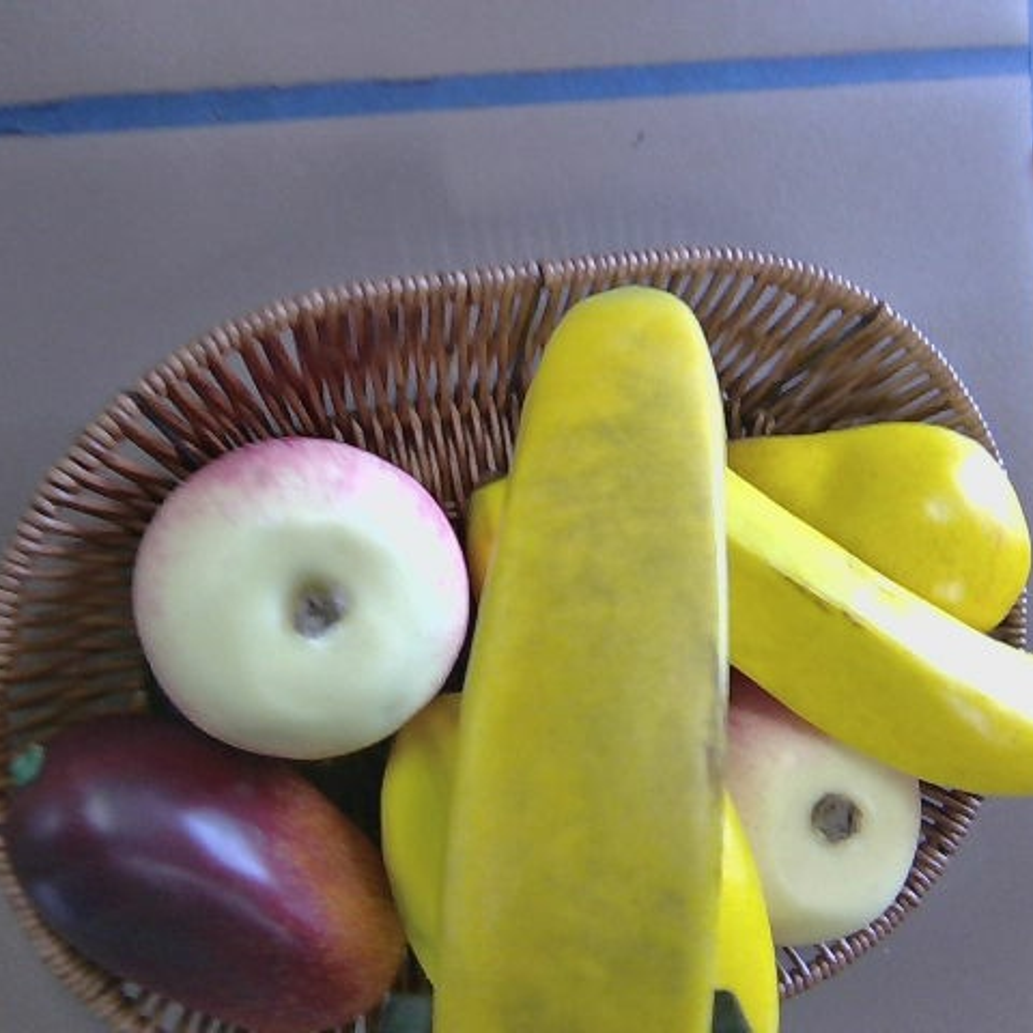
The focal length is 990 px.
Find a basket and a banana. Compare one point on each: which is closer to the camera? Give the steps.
Basket: at (409, 366), depth ≈ 27.8 cm
Banana: at (586, 812), depth ≈ 12.0 cm
Comparison: 12.0 < 27.8
Answer: banana
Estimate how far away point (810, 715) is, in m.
0.259
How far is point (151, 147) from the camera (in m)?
0.275
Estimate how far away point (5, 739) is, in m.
0.244
